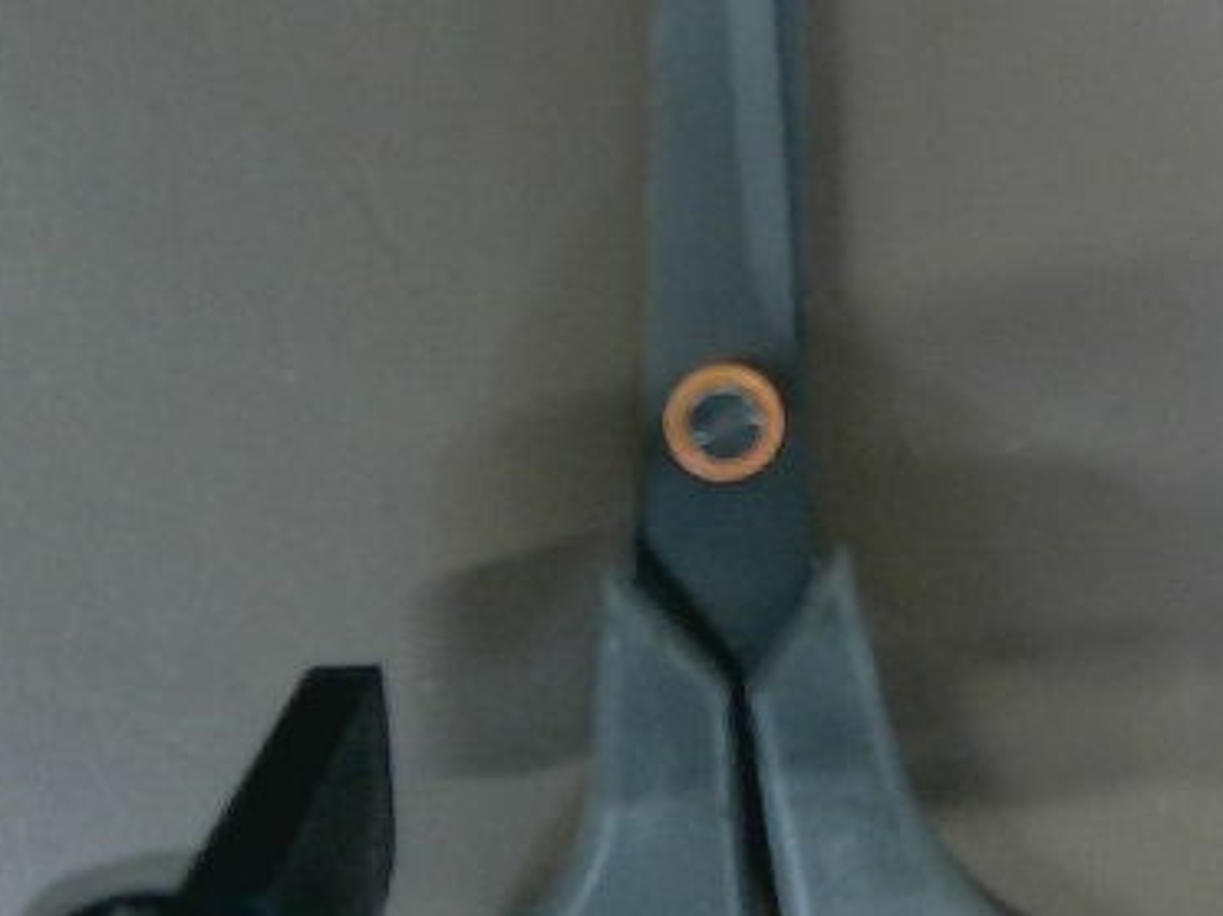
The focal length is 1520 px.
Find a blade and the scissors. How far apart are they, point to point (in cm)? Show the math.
Blade: at (726, 545), depth ≈ 14.6 cm
Scissors: at (749, 815), depth ≈ 14.8 cm
Difference in the image plane ≈ 2.7 cm
Depth difference = 14.8 - 14.6 = 0.2 cm
Distance = √(difference in the image plane² + depth difference²) = √(2.7² + 0.2²) = 2.7 cm
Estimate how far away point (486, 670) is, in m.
0.152
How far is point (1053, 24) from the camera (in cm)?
14.2
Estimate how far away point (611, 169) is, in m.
0.144
